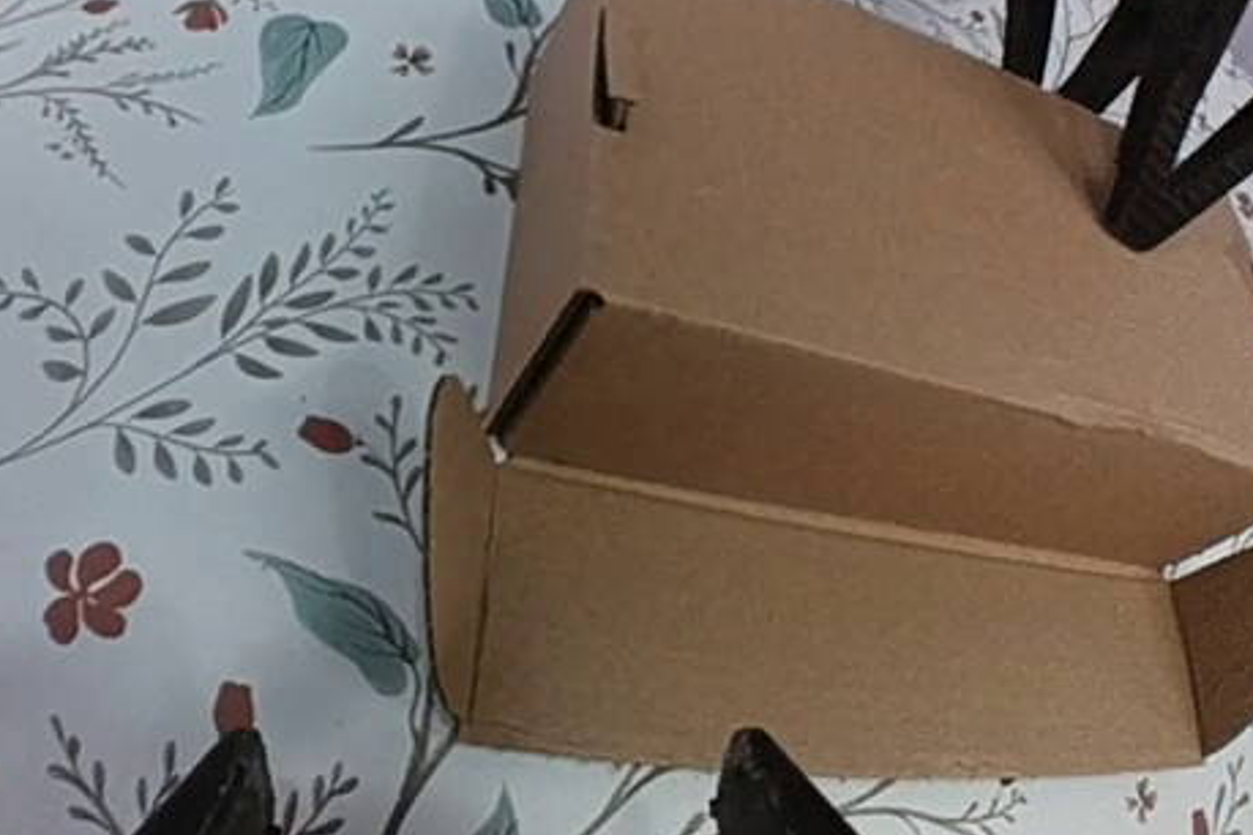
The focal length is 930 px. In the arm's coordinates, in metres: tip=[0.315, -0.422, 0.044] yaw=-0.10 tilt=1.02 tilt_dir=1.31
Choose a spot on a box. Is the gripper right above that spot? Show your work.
Box: pixel (850, 451)
Where the gripper would land: (424, 795)
Gap right in the image: about 0.065 m
Gap up in the image: about 0.052 m
Image right, in the arm's axes = (cos(yaw), sin(yaw)) = (cos(-0.10), sin(-0.10)) = (0.995, -0.100)
Image up, in the arm's axes = (-sin(yaw), cos(yaw)) = (0.100, 0.995)
Move = gap right * image right + gap up * image up = 0.065 * (0.995, -0.100) + 0.052 * (0.100, 0.995) = (0.070, 0.045) m
New position = tip + move = (0.315, -0.422) + (0.070, 0.045) = (0.385, -0.377) m
Distance to move = sqrt(0.070^2 + 0.045^2) = 0.083 m
Lined up (within 0.02 m)? 0.083 >= 0.02, so no
